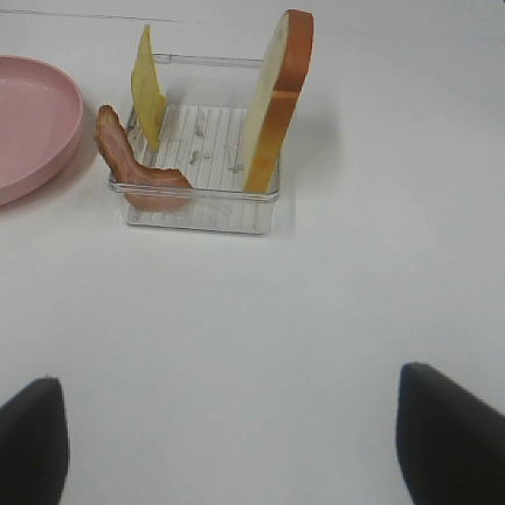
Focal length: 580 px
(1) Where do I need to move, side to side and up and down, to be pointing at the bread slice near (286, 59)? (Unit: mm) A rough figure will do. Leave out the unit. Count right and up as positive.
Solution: +52, +57
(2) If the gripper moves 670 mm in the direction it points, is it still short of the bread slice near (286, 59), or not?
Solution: no
